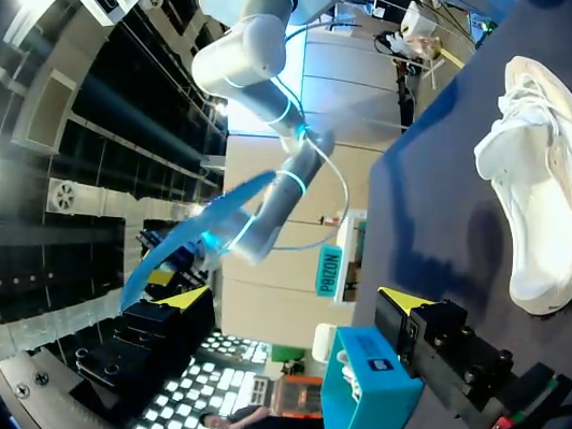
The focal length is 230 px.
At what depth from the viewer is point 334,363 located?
2.118 ft

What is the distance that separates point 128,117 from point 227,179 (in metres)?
3.898

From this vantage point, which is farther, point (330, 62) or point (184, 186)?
point (184, 186)

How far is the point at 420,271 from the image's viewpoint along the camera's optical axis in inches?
17.97

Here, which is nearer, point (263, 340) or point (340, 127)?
point (340, 127)

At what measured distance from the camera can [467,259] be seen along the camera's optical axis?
294mm

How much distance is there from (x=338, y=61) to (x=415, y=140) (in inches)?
86.92

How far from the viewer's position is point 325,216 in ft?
7.269

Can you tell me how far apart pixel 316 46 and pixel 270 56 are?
2473 mm

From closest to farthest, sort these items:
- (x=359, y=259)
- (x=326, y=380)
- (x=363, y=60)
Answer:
1. (x=326, y=380)
2. (x=359, y=259)
3. (x=363, y=60)

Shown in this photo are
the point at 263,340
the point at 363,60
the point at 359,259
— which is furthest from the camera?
the point at 263,340

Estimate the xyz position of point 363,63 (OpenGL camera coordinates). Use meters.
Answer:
(0.890, 1.742, -2.103)

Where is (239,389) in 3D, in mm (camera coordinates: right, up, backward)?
(-1388, -5010, -4975)

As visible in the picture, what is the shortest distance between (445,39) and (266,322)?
347.1cm

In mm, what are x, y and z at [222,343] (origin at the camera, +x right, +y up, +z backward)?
(-1988, -3960, -5983)

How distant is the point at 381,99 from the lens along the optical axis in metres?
2.108

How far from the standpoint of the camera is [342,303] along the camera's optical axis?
1715 millimetres

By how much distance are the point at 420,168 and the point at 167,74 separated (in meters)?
6.225

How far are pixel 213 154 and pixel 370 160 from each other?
5.840 metres

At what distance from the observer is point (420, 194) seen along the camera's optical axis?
1.657 ft

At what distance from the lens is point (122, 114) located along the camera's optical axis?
12.246 feet

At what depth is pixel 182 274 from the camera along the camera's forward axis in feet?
1.009

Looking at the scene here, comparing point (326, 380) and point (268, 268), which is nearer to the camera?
point (326, 380)
